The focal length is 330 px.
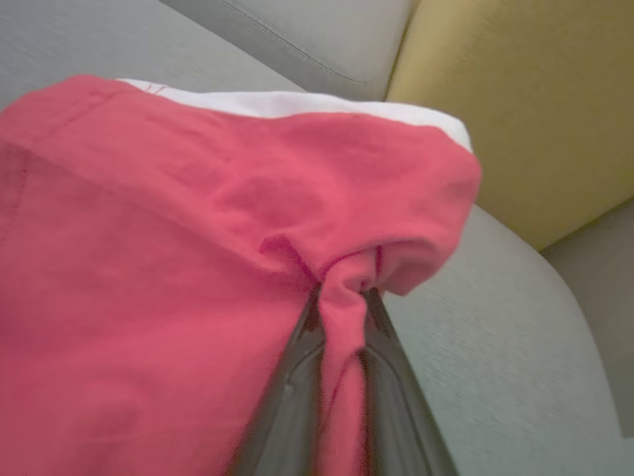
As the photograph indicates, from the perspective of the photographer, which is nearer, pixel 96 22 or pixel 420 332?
pixel 420 332

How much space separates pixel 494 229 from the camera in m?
0.351

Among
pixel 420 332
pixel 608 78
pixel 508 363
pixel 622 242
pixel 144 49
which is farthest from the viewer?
pixel 622 242

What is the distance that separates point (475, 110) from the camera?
1.182ft

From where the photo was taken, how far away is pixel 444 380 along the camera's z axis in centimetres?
17.6

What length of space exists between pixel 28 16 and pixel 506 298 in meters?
0.387

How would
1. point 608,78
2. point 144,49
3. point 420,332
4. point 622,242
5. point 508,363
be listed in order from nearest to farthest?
point 420,332 → point 508,363 → point 144,49 → point 608,78 → point 622,242

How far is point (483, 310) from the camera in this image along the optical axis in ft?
0.771

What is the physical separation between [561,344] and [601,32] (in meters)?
0.288

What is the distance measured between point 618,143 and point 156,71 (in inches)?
17.55

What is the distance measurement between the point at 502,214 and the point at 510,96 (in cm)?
15.5

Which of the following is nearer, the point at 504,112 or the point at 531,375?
the point at 531,375

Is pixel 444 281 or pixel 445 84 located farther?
pixel 445 84

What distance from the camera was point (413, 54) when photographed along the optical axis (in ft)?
1.588

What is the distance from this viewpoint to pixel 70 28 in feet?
0.703

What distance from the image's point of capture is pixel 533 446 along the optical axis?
177mm

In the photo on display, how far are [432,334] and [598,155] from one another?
1.077 ft

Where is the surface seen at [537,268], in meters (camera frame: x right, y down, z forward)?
(0.252, 0.034, 0.352)

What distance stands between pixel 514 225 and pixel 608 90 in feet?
0.605

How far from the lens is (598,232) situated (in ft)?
1.370

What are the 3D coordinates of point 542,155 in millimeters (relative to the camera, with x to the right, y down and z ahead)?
(261, -96, 365)

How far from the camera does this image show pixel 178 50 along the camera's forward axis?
0.843 ft

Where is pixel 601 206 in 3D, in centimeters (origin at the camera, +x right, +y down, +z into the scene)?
(36.2, -4.1, 38.9)
